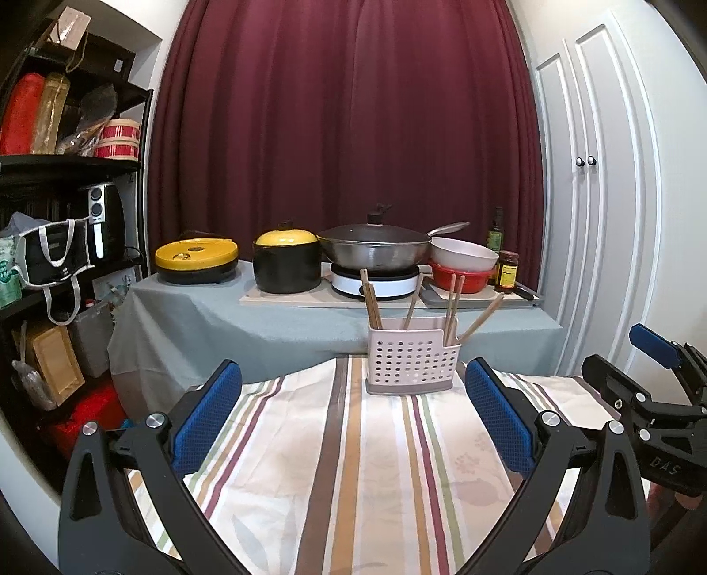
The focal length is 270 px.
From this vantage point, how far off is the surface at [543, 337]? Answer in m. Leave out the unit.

0.626

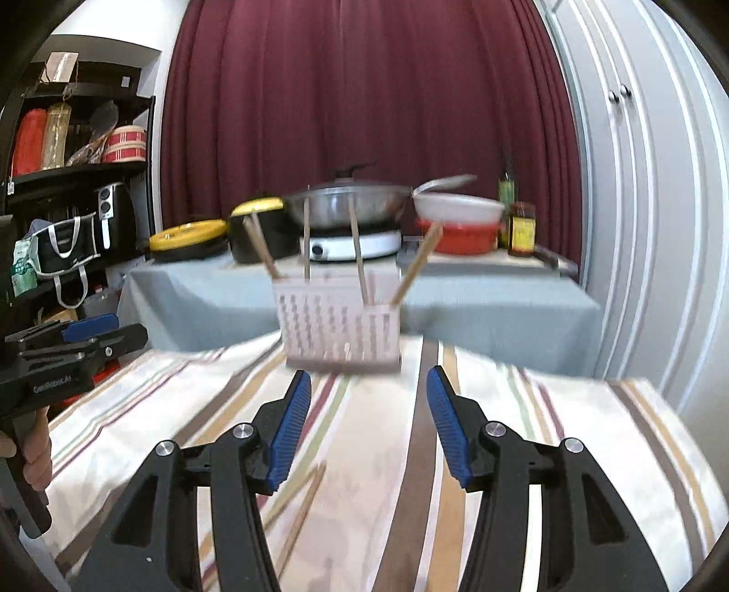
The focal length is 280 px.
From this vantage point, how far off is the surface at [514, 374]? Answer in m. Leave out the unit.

0.397

